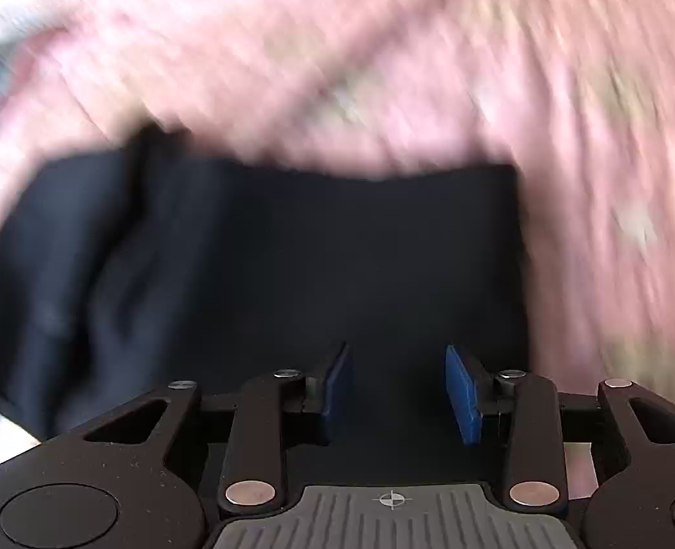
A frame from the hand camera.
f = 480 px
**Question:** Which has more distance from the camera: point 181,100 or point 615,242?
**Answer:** point 181,100

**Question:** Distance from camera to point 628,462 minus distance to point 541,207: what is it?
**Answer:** -6.9 inches

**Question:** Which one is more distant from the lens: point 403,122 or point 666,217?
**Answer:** point 403,122

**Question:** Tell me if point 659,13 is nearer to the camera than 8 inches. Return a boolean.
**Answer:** false

